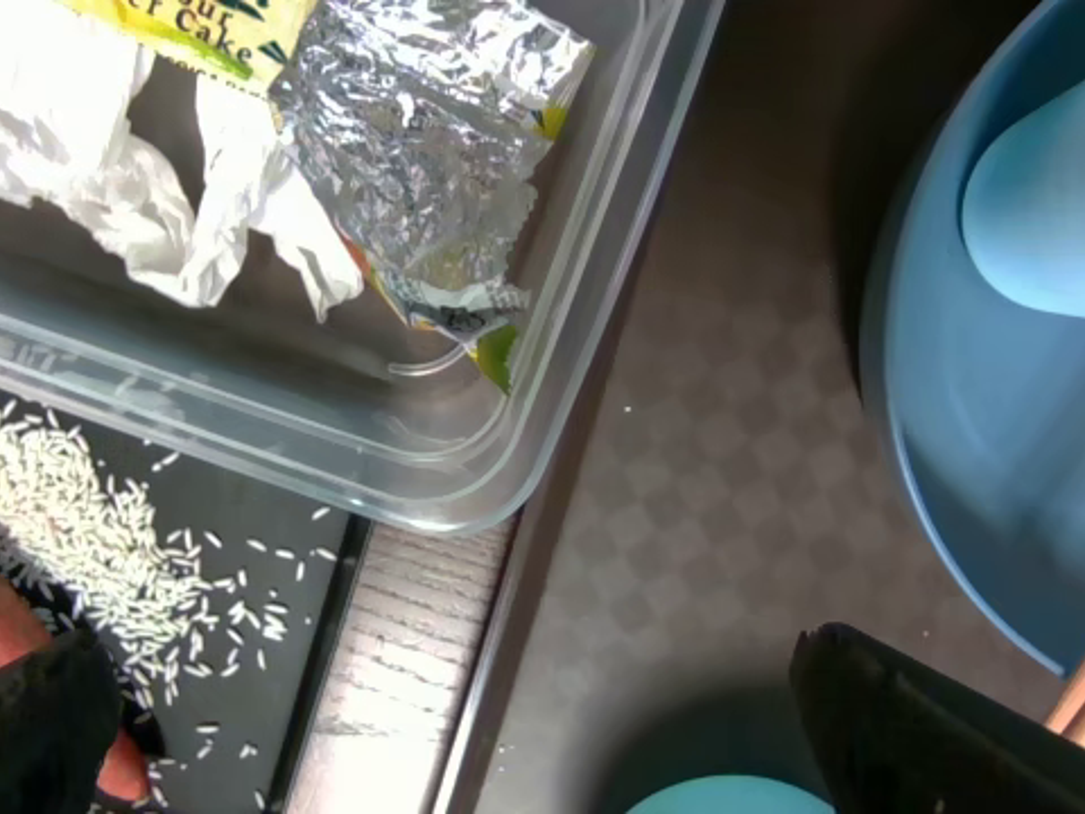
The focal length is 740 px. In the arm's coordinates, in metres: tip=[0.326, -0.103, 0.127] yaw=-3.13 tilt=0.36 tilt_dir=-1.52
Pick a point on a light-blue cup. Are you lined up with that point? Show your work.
Light-blue cup: at (1063, 206)
Going straight down, the gripper lands at: (450, 474)
Error right in the image ≈ 0.137 m
Error up in the image ≈ 0.074 m
Image right, in the arm's axes = (cos(yaw), sin(yaw)) = (cos(-3.13), sin(-3.13)) = (-1.000, -0.012)
Image up, in the arm's axes = (-sin(yaw), cos(yaw)) = (0.012, -1.000)
Move = error right · image right + error up · image up = 0.137 · (-1.000, -0.012) + 0.074 · (0.012, -1.000) = (-0.136, -0.076) m
Goal = tip + move = (0.326, -0.103) + (-0.136, -0.076) = (0.190, -0.179) m
Length of the move = √((-0.136)² + (-0.076)²) = 0.156 m
Lined up (within 0.02 m)? 0.156 ≥ 0.02, so no
